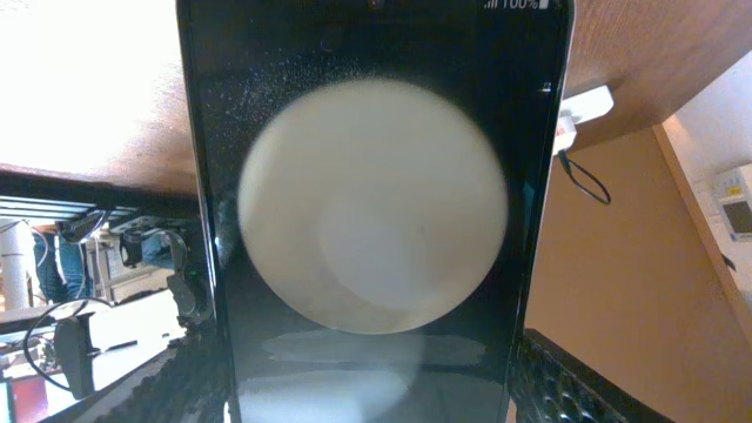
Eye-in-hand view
Q: Measure how far the phone near column 474, row 51 is from the gripper's fingertips. Answer in mm. Just the number.
A: 71
